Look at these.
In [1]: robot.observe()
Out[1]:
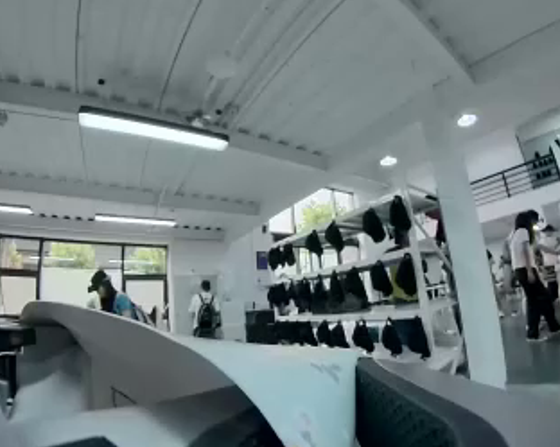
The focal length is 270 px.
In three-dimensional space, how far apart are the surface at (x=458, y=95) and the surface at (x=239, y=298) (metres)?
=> 5.23 m
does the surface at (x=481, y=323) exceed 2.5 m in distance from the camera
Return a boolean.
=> False
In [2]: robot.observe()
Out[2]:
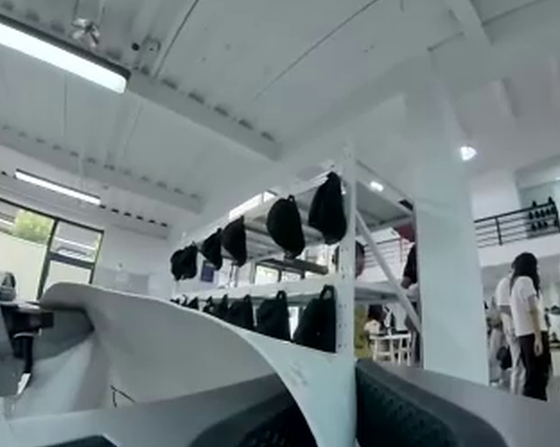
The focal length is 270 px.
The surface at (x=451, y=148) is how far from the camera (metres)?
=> 1.12 m
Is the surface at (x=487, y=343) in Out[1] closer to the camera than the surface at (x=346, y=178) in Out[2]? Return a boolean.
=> False
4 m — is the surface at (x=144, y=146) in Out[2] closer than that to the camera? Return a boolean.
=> True
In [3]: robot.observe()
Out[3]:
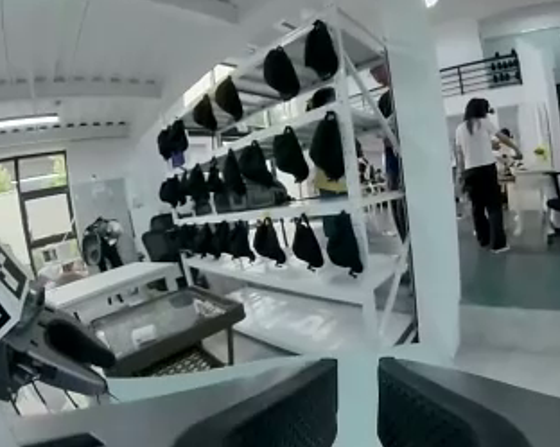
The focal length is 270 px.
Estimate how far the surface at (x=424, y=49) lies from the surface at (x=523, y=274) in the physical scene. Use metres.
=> 1.70 m
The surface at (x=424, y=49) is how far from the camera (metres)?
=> 1.15 m
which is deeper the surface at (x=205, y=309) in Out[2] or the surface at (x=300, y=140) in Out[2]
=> The surface at (x=300, y=140) in Out[2]
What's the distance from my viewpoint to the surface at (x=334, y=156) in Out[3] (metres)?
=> 1.07 m
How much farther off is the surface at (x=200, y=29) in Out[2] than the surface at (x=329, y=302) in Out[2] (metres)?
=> 0.73 m
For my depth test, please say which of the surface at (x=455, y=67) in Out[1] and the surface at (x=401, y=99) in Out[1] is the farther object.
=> The surface at (x=401, y=99) in Out[1]
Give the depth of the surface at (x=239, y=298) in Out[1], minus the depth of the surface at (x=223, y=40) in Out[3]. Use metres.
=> 3.23 m
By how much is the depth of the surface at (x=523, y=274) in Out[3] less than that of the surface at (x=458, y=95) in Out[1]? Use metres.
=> 0.37 m
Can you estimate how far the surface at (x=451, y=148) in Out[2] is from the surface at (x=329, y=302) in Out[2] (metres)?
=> 0.97 m
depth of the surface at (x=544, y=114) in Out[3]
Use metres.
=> 1.96 m
